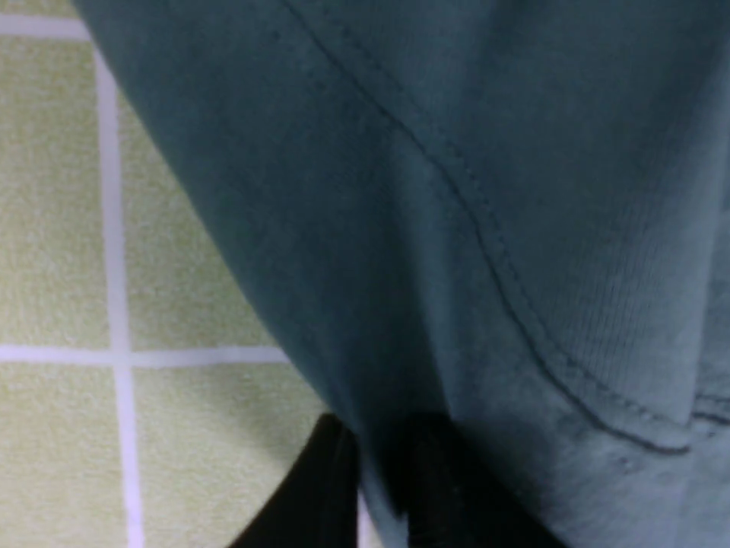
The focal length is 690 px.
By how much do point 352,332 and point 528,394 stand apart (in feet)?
0.099

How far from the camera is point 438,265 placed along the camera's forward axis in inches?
4.24

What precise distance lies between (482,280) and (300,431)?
4.1cm

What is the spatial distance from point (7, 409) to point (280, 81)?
0.225 ft

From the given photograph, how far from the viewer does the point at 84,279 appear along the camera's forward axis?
0.349ft

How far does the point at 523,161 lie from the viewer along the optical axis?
10.5cm

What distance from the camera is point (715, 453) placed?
127 millimetres

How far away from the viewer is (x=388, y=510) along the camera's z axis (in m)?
0.119

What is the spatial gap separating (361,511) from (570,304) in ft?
0.170

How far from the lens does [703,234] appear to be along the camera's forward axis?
111mm

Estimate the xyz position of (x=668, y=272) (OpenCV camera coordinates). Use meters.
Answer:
(0.048, 0.000, 0.111)

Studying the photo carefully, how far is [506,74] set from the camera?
10.1 cm

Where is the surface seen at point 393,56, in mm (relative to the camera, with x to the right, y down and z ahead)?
(4, -31, 98)

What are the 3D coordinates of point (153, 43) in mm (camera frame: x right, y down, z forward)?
(-29, -32, 95)

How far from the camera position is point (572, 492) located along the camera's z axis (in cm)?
12.0

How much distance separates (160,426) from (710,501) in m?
0.102

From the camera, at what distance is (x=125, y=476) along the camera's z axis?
11.8 cm
